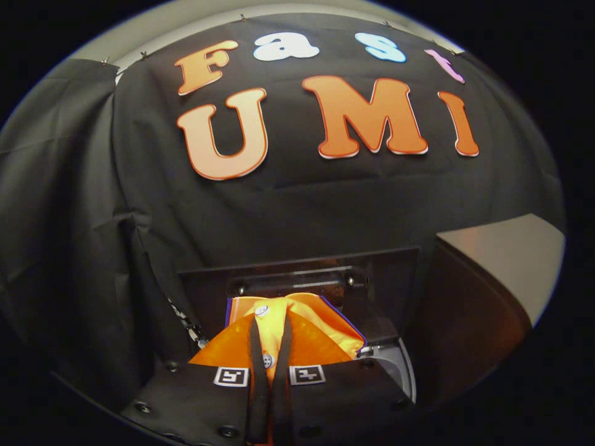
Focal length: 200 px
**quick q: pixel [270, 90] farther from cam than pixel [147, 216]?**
No

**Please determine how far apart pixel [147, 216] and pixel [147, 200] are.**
Approx. 2.8 inches

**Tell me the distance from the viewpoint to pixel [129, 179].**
Approx. 22.5 inches

